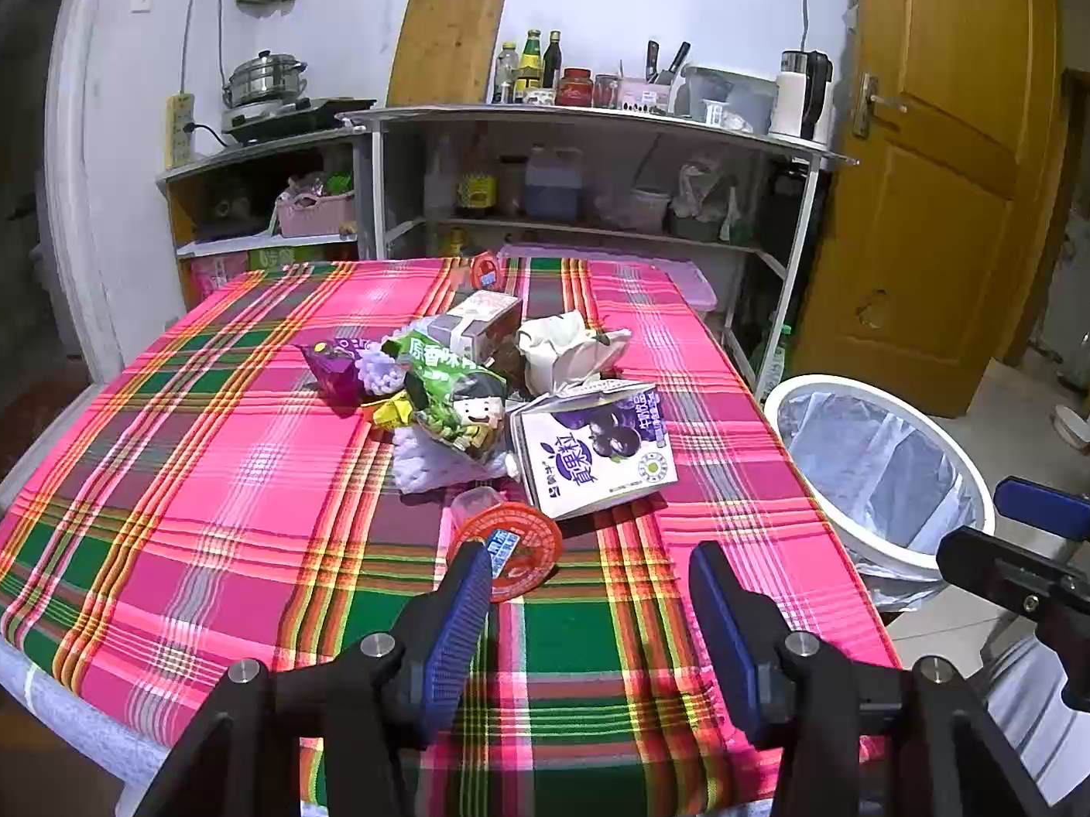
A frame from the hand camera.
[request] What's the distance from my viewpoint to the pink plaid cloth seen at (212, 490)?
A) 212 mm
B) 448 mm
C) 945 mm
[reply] A) 212 mm
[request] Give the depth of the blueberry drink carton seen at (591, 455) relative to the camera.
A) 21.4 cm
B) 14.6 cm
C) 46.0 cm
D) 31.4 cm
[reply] A) 21.4 cm
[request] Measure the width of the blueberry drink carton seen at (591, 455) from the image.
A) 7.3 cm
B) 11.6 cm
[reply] A) 7.3 cm
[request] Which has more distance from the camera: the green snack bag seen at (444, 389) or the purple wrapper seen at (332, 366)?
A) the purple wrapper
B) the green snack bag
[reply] A) the purple wrapper
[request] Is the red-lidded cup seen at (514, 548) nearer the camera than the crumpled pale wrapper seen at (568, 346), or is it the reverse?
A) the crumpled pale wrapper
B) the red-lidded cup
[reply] B) the red-lidded cup
